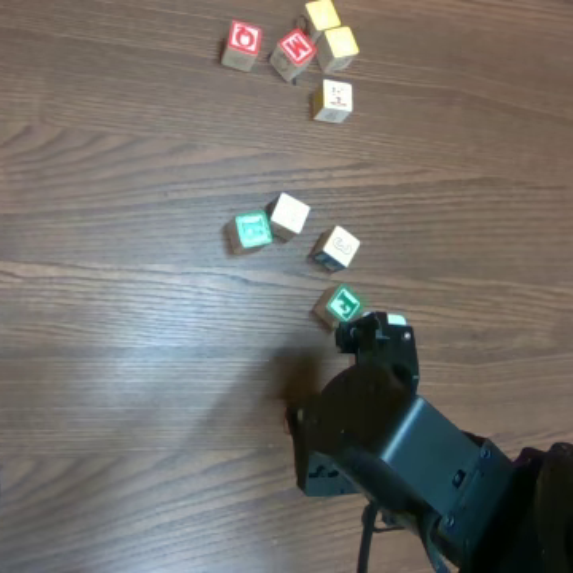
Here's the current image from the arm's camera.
Prompt: To grab the pale block at (287, 209), do I steer left or right?
Response: Right.

Prompt: What advance is still needed to bring the fingertips level with the pale block at (287, 209)?
Response: 387 millimetres.

